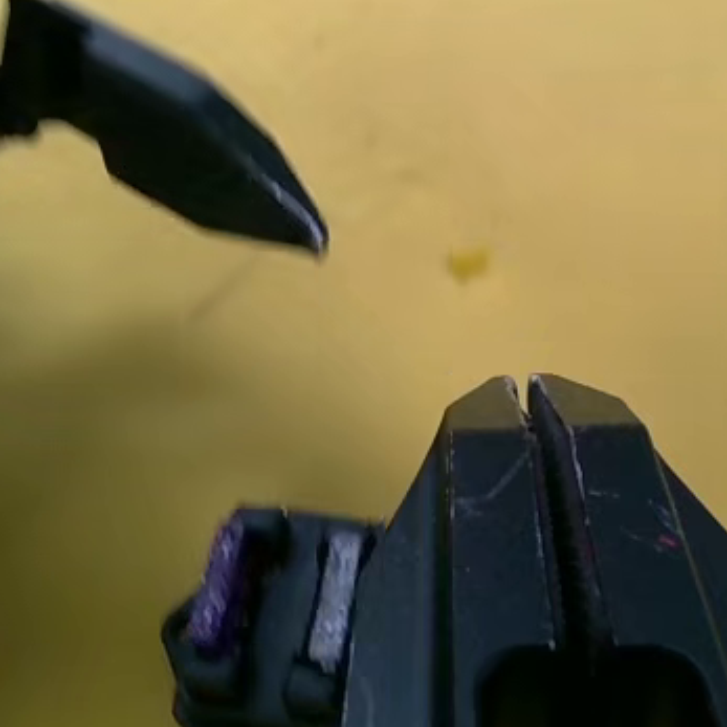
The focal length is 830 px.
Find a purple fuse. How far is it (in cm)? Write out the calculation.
Position in the image: (216, 608)
Endpoints: (207, 654), (234, 519)
Apparent span = √((234 - 207)² + (654 - 519)²) = 138 px
Physical span ≈ 2.1 cm
Depth = focal length · physical span / apparent span = 830 · 2.1 / 138 = 12.6 cm
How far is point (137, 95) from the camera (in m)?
0.14
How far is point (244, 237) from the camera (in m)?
0.15
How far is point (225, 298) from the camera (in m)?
0.20
